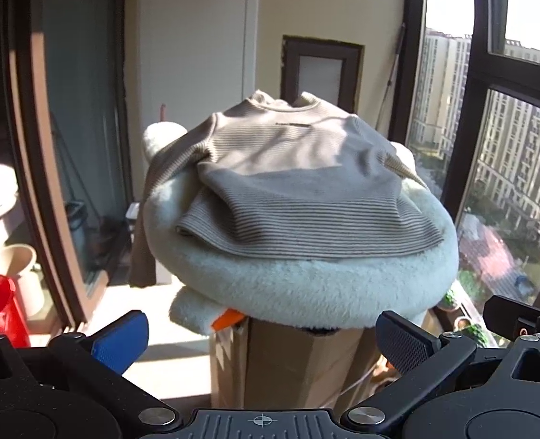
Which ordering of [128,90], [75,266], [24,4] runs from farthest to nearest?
[128,90] → [75,266] → [24,4]

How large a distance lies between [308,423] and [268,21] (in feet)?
6.204

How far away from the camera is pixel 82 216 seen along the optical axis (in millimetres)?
1649

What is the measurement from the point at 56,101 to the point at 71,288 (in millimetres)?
1000

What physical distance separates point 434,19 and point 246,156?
5.281 feet

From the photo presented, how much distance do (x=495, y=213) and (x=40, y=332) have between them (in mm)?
1950

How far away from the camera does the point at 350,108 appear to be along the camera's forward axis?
1881 mm

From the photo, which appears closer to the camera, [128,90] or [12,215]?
[12,215]

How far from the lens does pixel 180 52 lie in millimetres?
1658

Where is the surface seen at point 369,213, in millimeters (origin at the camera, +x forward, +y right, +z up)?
(374, 107, 7)

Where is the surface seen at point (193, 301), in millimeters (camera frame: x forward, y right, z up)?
(355, -78, -84)

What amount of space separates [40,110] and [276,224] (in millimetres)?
1005

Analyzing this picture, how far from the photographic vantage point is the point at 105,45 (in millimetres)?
1526

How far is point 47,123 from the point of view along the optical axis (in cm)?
99.6

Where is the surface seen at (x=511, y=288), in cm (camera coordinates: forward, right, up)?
(104.2, 86.4, -24.0)

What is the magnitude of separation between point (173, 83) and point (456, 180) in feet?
4.756

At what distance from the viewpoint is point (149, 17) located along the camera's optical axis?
5.089 feet

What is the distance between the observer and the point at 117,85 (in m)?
1.652

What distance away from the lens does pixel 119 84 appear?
1657mm

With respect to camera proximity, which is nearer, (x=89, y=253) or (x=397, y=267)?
(x=397, y=267)

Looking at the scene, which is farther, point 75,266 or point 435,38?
point 435,38

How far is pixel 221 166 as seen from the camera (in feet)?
1.503

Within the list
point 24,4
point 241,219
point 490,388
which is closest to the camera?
point 490,388
